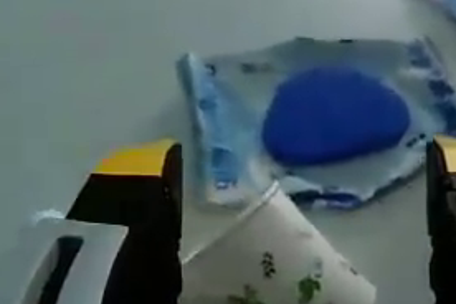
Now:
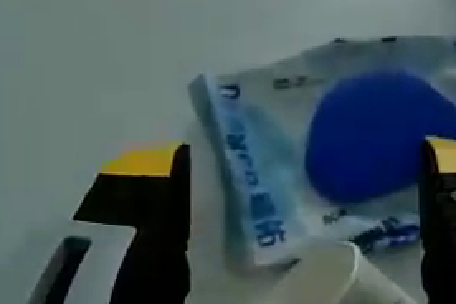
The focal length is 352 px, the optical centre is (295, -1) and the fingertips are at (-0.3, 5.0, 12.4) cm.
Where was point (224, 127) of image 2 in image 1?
[199, 93]
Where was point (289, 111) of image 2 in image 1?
[254, 91]
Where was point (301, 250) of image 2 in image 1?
[249, 196]
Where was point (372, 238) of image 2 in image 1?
[311, 198]
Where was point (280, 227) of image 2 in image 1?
[234, 176]
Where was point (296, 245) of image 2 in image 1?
[245, 192]
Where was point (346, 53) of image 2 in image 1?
[306, 50]
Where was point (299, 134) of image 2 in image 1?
[261, 109]
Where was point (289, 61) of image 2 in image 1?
[259, 52]
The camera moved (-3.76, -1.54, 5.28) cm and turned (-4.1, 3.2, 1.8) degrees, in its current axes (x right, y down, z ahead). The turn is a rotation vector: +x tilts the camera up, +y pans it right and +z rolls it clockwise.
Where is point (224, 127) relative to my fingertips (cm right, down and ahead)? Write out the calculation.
In image 1: (199, 93)
Lens distortion: small
Corrected for the turn = (199, 93) rotated by (4.1, -3.2, -1.8) degrees = (182, 71)
Shift in y = 71 - 127 = -56 px
Pixels from centre = 71 - (-1) = 72 px
Depth = (focal length * move down - pixels from centre * move ahead) / shift = (352 * (-1.54) - 72 * 5.28) / (-56) = (-542.08 - 380.16) / (-56) = -922.24 / (-56) = 16.5 cm
Right of the camera ≈ -3.6 cm
Down from the camera ≈ 6.4 cm
Offset = (right, down, depth) - fingertips = (-3.6, 6.4, 16.5) - (-0.3, 5.0, 12.4) = (-3.3, 1.4, 4.1) cm
Is that point where the fingertips would close? no
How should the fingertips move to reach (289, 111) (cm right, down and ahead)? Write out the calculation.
In image 1: (254, 91)
Lens distortion: small
Corrected for the turn = (254, 91) rotated by (4.1, -3.2, -1.8) degrees = (237, 67)
Shift in x = 237 - 289 = -52 px
Pixels from centre = 237 - 295 = -58 px
Depth = (focal length * move right - pixels from centre * move ahead) / shift = (352 * (-3.76) - (-58) * 5.28) / (-52) = (-1323.52 - (-306.24)) / (-52) = -1017.28 / (-52) = 19.6 cm
Right of the camera ≈ -0.3 cm
Down from the camera ≈ 6.5 cm
Offset = (right, down, depth) - fingertips = (-0.3, 6.5, 19.6) - (-0.3, 5.0, 12.4) = (0.0, 1.5, 7.2) cm
Is that point where the fingertips would close? no
